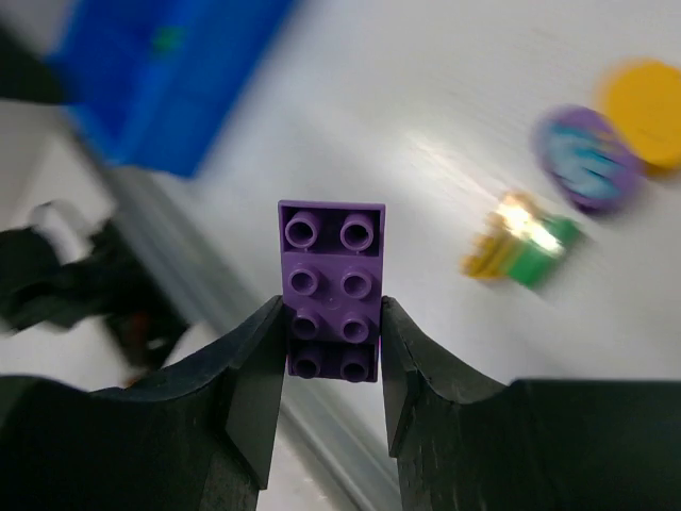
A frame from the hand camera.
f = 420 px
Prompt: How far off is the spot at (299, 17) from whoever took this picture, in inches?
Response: about 15.0 inches

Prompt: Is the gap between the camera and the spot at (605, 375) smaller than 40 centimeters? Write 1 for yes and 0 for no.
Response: 1

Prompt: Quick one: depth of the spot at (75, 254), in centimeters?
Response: about 53.5 centimeters

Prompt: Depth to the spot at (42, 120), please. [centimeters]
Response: about 57.2 centimeters

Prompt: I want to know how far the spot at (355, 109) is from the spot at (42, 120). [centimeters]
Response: about 49.1 centimeters

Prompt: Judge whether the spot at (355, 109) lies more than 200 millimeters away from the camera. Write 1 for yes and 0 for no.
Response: 1

